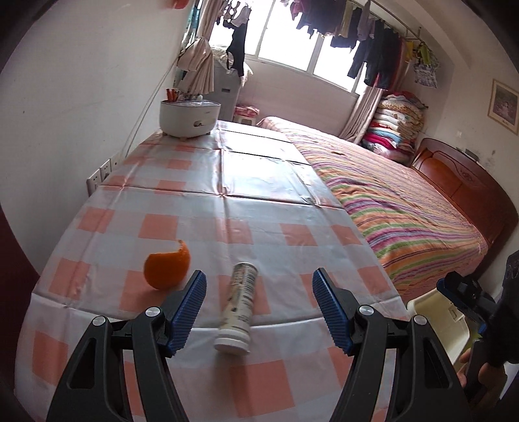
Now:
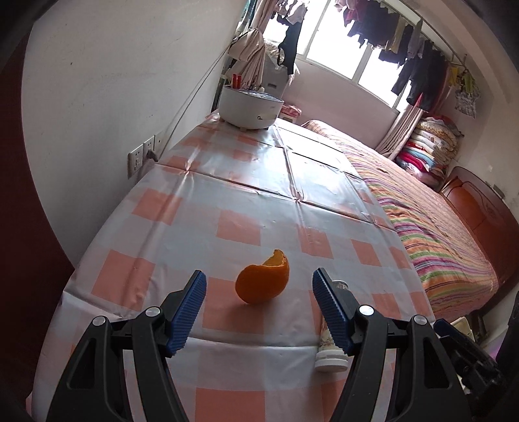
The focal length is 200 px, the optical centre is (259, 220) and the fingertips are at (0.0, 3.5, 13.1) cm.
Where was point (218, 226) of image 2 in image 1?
[141, 228]
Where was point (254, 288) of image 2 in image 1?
[155, 274]
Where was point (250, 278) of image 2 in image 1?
[152, 266]
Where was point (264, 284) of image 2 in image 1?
[162, 269]
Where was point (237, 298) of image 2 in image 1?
[147, 285]
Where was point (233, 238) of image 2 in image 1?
[151, 236]
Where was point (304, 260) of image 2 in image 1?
[217, 249]
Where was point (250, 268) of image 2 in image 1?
[151, 257]
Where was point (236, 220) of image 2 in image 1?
[157, 221]
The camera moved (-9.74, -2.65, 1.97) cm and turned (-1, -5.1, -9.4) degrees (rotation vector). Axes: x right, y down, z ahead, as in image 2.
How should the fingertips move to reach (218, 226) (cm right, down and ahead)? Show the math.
Same point in image 1: (141, 228)
Lens distortion: too large to triangulate
Estimated depth ≈ 25.1 cm
Right of the camera = (x - centre x) × depth / focal length = (218 - 259) × 25.1 / 200 = -5.1 cm
Down from the camera = (y - centre y) × depth / focal length = (226 - 220) × 25.1 / 200 = 0.8 cm
Offset = (right, down, depth) - fingertips = (-5.1, 0.8, 25.1) - (0.0, 3.5, 13.1) = (-5.1, -2.7, 12.0) cm
Would the fingertips close on that exact spot? no
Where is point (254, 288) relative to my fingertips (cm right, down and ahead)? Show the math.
Same point in image 1: (155, 274)
Lens distortion: too large to triangulate
Estimated depth ≈ 17.8 cm
Right of the camera ≈ -0.5 cm
Down from the camera ≈ 6.3 cm
Offset = (right, down, depth) - fingertips = (-0.5, 6.3, 17.8) - (0.0, 3.5, 13.1) = (-0.5, 2.8, 4.7) cm
Would the fingertips close on that exact spot? no
